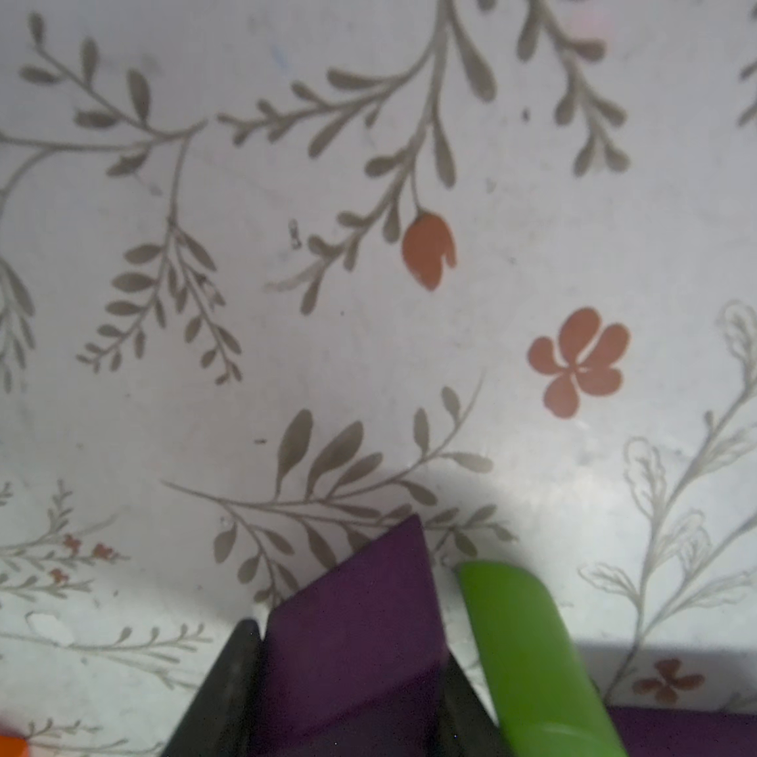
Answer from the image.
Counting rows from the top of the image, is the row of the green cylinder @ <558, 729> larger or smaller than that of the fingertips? The row number is larger for the green cylinder @ <558, 729>.
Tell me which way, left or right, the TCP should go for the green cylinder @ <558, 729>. Right, I think.
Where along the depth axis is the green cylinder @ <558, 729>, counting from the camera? Close to 7.0 centimetres.
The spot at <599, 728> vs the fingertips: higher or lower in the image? The spot at <599, 728> is lower in the image.
